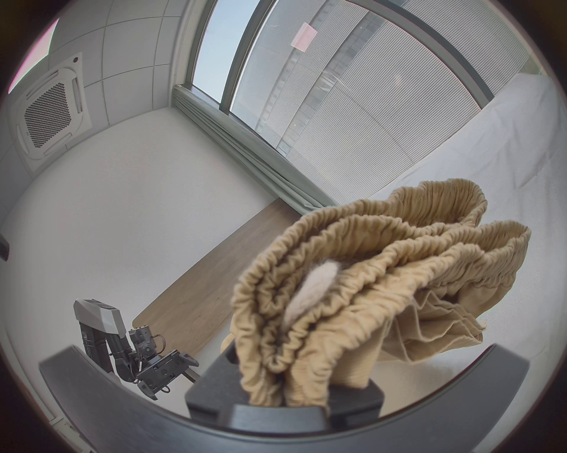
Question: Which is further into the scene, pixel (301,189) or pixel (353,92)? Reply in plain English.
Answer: pixel (301,189)

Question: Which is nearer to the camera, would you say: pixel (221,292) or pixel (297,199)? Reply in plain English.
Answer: Pixel (221,292) is in front.

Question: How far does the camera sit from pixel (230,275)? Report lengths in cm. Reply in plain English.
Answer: Maybe 92.5 cm.

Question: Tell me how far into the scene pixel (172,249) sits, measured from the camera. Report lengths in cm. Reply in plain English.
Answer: The depth is 86.9 cm.

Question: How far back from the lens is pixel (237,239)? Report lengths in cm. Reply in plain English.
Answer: Depth: 106.8 cm.

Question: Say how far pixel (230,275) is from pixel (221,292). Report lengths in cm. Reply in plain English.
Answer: Estimated: 12.4 cm.

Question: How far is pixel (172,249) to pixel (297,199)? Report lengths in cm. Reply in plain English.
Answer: About 100.0 cm apart.

